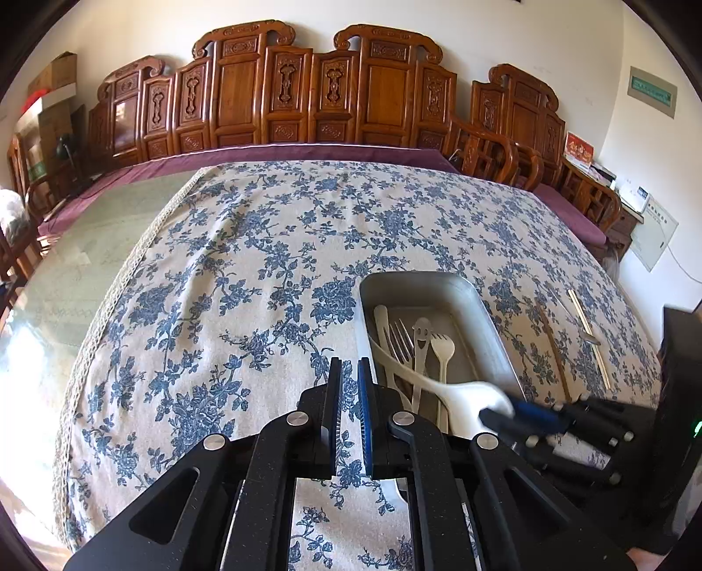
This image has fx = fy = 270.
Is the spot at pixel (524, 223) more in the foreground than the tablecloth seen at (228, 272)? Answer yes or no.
No
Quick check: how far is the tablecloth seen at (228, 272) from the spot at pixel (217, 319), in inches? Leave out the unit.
3.0
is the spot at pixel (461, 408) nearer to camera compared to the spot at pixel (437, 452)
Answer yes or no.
No
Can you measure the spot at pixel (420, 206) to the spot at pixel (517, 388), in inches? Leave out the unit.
15.5
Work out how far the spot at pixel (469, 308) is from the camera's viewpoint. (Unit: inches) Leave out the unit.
10.6
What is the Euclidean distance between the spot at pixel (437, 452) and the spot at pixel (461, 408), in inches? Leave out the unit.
6.0
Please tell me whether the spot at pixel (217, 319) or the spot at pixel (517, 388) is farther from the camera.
spot at pixel (217, 319)
